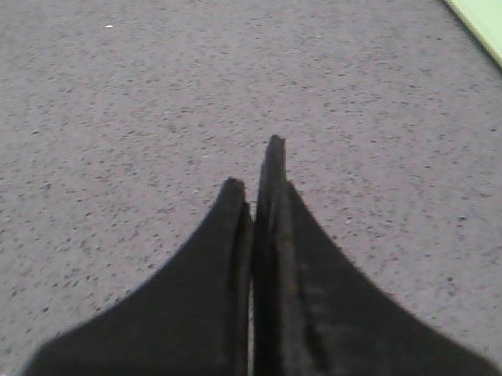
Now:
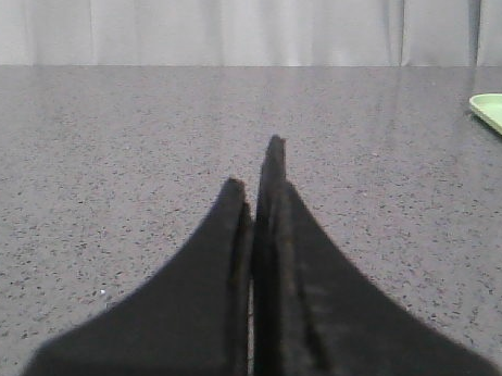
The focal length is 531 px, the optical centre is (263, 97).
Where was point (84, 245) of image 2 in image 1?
[48, 185]
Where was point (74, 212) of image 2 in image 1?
[31, 146]
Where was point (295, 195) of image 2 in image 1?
on the gripper
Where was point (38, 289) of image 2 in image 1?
[16, 242]
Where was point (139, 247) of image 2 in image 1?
[102, 181]
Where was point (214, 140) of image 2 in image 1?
[158, 33]
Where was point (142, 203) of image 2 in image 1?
[97, 127]
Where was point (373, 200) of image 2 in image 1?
[317, 98]
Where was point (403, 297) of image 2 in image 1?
[344, 209]
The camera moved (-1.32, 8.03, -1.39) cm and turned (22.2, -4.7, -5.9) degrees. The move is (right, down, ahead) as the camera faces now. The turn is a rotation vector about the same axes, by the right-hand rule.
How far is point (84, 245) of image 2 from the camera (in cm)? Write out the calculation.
Match in image 1: (48, 185)
Lens distortion: small
With the camera's turn undone = (48, 185) rotated by (-22.2, 4.7, 5.9) degrees = (51, 391)
Shift in y = 391 - 245 = 146 px
Pixels from centre = 391 - 97 = 294 px
Depth = (focal length * move down - pixels from centre * move ahead) / shift = (531 * 8.03 - 294 * (-1.39)) / 146 = (4263.93 - (-408.66)) / 146 = 4672.59 / 146 = 32.0 cm
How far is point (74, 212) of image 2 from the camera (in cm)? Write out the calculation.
Match in image 1: (31, 146)
Lens distortion: small
With the camera's turn undone = (31, 146) rotated by (-22.2, 4.7, 5.9) degrees = (44, 341)
Shift in y = 341 - 212 = 129 px
Pixels from centre = 341 - 97 = 244 px
Depth = (focal length * move down - pixels from centre * move ahead) / shift = (531 * 8.03 - 244 * (-1.39)) / 129 = (4263.93 - (-339.16)) / 129 = 4603.09 / 129 = 35.7 cm
